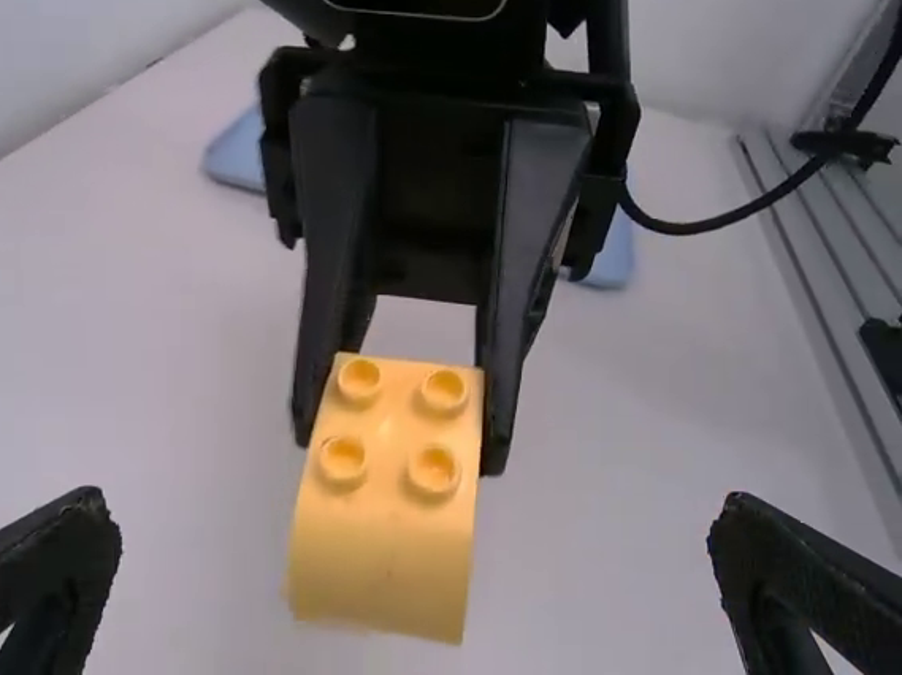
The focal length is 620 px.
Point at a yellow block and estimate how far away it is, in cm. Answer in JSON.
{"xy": [387, 503], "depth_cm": 10.4}
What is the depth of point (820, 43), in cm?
73.3
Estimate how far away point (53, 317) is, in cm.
37.9
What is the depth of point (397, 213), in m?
0.175
